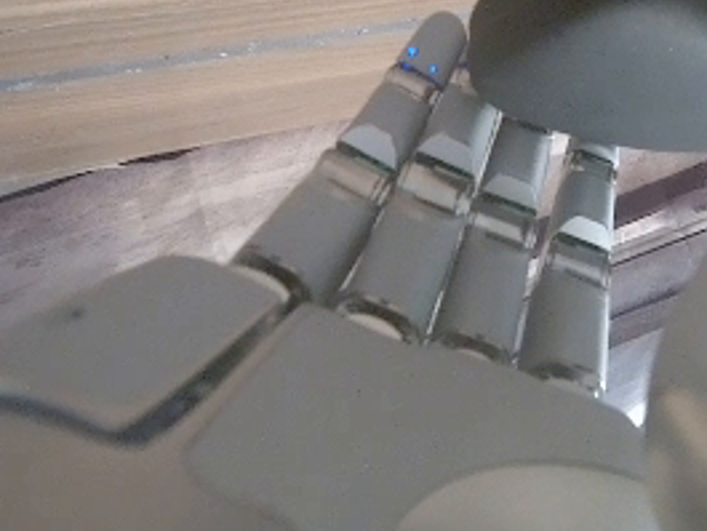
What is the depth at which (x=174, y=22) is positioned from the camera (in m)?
0.307

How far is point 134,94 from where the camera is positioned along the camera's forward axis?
41.2 centimetres

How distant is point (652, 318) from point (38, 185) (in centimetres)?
61.0

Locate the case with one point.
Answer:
[638, 33]

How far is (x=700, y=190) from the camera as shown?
0.601 meters

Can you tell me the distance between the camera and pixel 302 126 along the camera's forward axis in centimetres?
61.1

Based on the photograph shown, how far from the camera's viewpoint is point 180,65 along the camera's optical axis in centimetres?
36.8

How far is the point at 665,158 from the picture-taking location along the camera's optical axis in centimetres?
61.0

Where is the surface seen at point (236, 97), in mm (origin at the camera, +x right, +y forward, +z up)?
(-79, 458, 114)

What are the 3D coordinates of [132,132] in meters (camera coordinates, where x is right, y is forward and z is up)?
(-0.161, 0.510, 0.098)

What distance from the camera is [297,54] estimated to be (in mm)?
385

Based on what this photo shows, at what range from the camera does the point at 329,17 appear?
1.076ft
